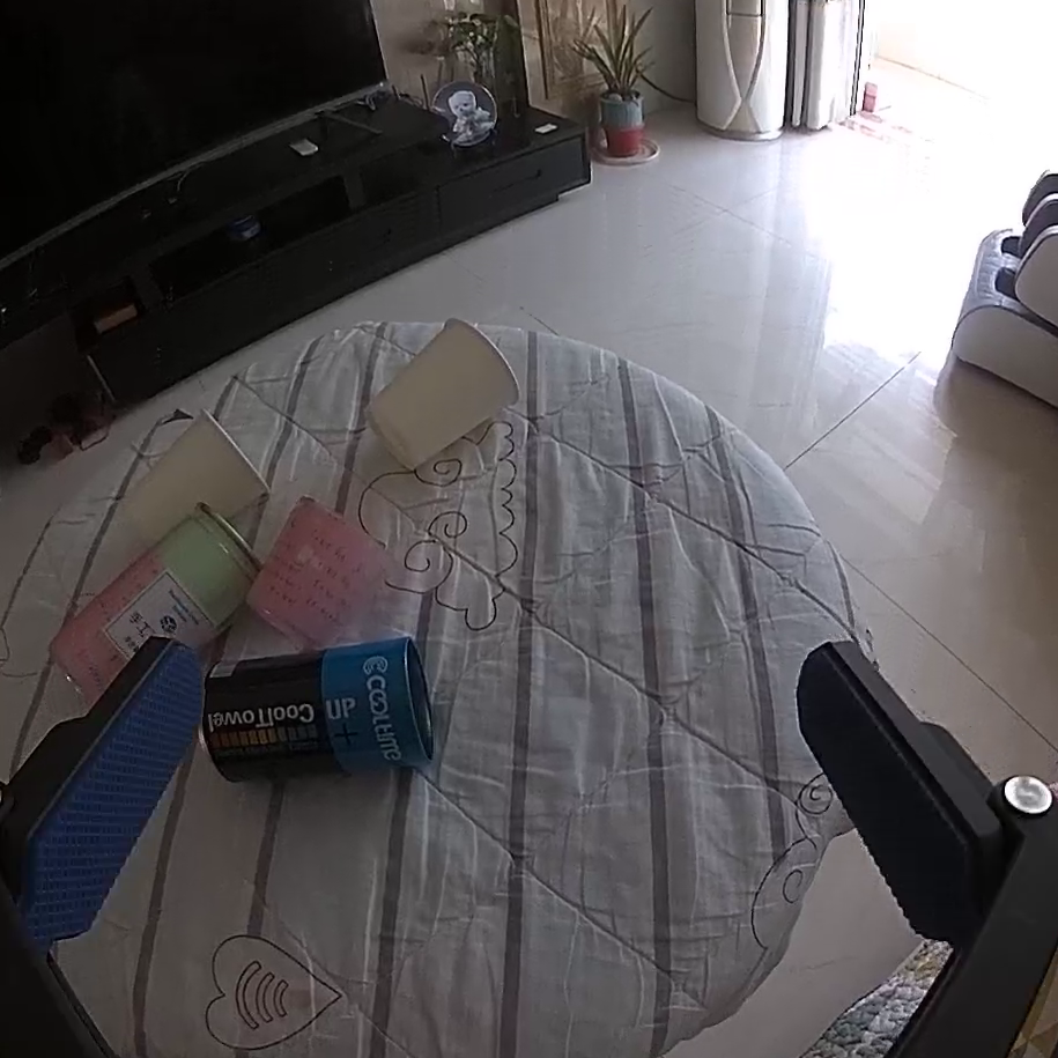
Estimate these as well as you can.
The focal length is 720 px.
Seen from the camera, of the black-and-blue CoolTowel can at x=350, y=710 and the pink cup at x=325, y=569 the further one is the pink cup.
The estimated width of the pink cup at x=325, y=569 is 2.4 inches.
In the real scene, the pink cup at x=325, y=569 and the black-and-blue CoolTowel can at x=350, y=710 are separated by 3.5 inches, point to point.
